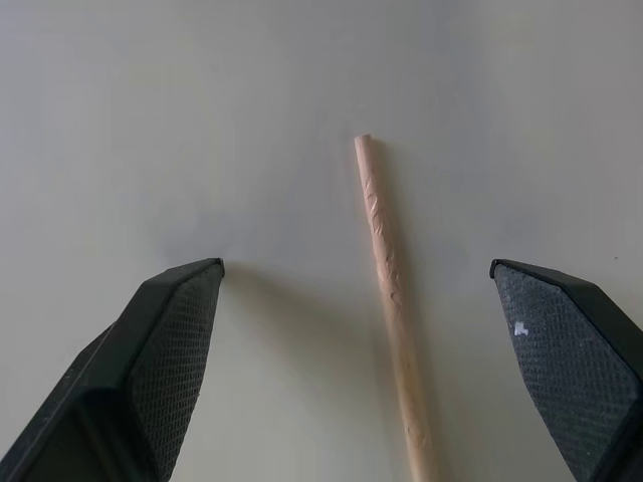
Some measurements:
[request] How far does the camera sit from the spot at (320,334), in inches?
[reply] 4.7 in
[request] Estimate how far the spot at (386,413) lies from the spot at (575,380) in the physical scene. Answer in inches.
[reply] 2.6 in
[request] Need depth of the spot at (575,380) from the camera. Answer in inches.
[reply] 2.7 in
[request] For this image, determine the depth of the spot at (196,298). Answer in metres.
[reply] 0.084 m
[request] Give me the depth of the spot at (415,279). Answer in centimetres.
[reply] 12.1 cm
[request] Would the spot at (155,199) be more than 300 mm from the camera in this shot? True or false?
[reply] false
